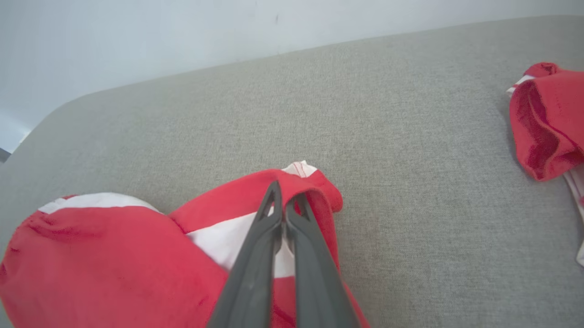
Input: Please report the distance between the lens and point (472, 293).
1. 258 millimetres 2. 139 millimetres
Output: 2
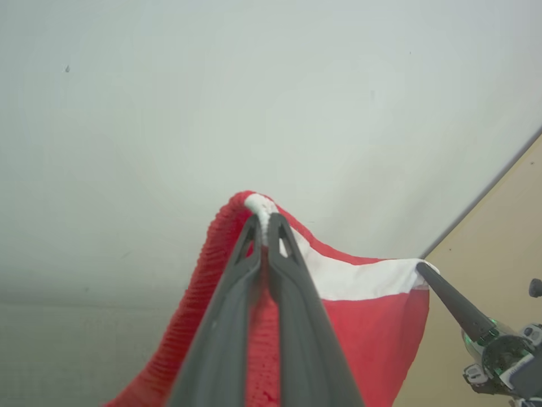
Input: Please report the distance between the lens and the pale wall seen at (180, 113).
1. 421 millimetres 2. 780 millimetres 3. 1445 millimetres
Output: 1
